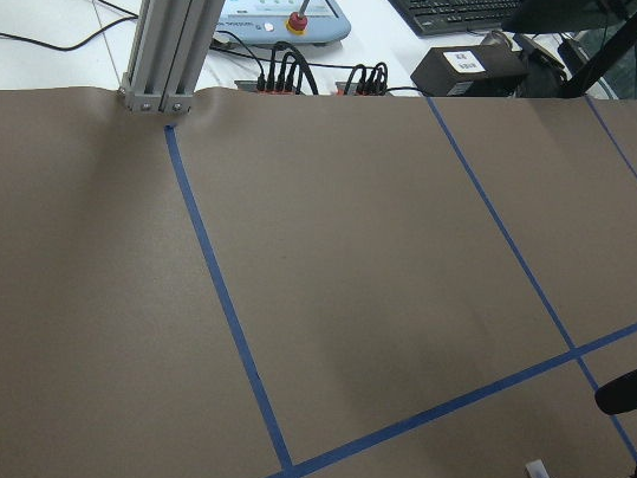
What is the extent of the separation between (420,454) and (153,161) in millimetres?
372

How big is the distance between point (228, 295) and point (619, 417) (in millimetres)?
472

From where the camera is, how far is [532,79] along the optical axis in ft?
3.638

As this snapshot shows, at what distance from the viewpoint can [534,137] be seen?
86.8 centimetres

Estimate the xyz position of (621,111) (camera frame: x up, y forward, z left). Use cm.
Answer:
(24.4, 105.7, -58.1)

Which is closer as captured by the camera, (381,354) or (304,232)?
(381,354)

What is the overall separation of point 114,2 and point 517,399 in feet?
2.415

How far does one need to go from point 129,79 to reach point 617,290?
2.206 feet

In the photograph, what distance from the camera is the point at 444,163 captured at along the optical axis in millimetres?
734

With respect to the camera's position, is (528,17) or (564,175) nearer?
(564,175)

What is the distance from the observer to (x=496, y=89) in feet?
3.389

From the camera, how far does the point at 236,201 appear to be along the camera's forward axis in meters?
0.553

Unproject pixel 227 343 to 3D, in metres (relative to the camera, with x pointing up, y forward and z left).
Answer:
(-0.090, 0.470, 0.078)

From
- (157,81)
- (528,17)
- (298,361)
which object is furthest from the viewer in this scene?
(528,17)

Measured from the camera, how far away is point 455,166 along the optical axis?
2.433ft

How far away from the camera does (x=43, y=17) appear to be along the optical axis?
711 millimetres

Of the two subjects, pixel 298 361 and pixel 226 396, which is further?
pixel 298 361

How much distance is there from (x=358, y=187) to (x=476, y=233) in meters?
0.168

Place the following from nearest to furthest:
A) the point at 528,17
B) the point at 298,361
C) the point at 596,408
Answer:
the point at 298,361 → the point at 596,408 → the point at 528,17

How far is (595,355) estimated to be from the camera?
66.5 centimetres

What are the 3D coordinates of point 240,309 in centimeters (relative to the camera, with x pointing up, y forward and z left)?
(-6.3, 49.2, 7.0)

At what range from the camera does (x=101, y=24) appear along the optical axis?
0.745m

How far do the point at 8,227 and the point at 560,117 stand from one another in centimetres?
85.5
